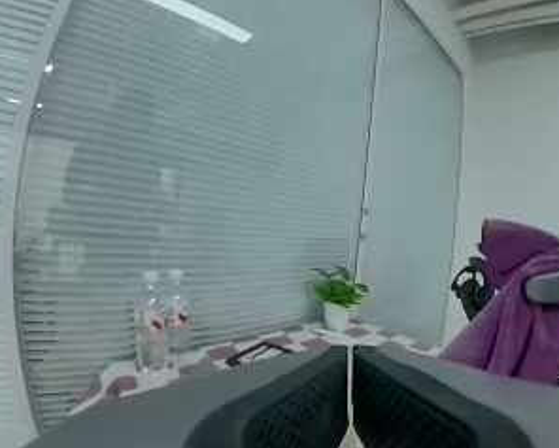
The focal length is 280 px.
camera proximity the cloth located at 510,316 vs the small potted plant located at 340,290 = the cloth
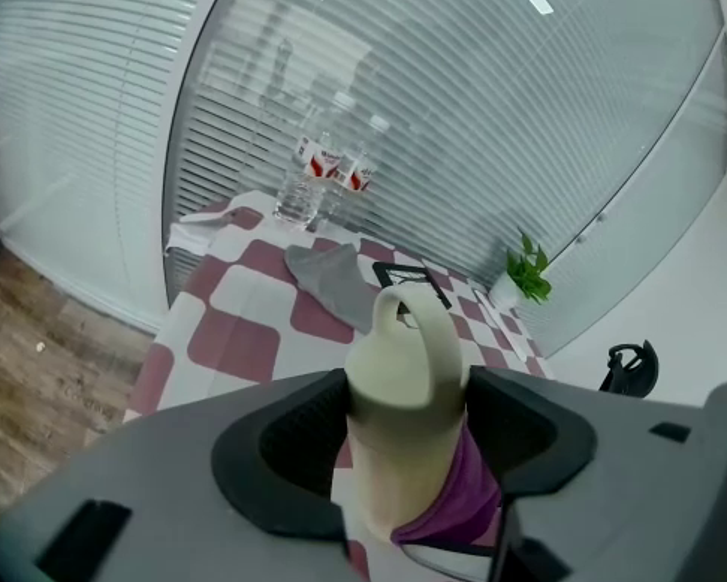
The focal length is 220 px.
camera proximity the pink-and-white checkered table located at 219,334 vs the grey cloth located at 329,273 = the pink-and-white checkered table
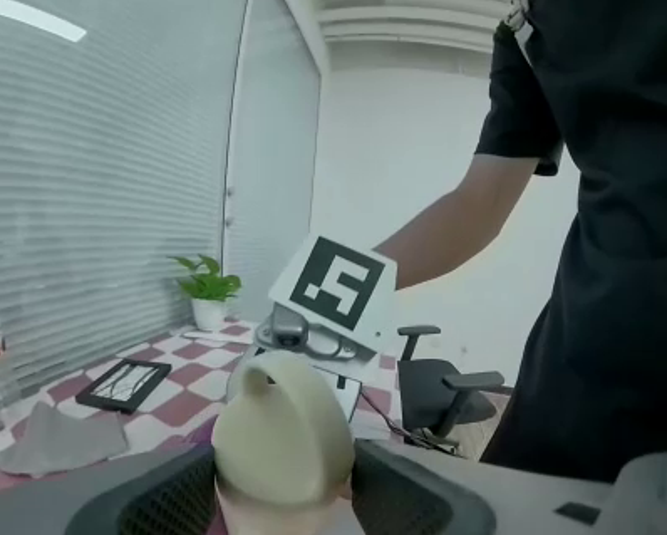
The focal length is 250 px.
camera proximity the cream drink container located at 284,445 vs the small potted plant located at 206,289 = the cream drink container
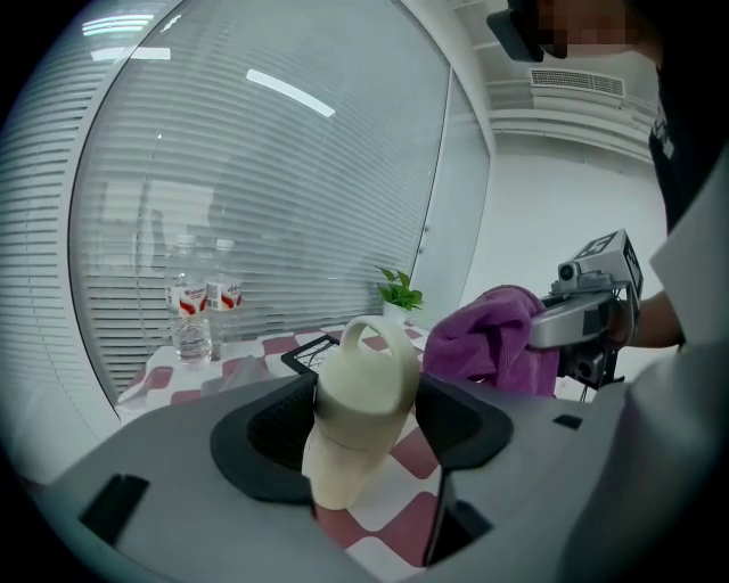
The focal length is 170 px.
camera proximity the container located at 358,399 vs the point at 311,197 = the container located at 358,399
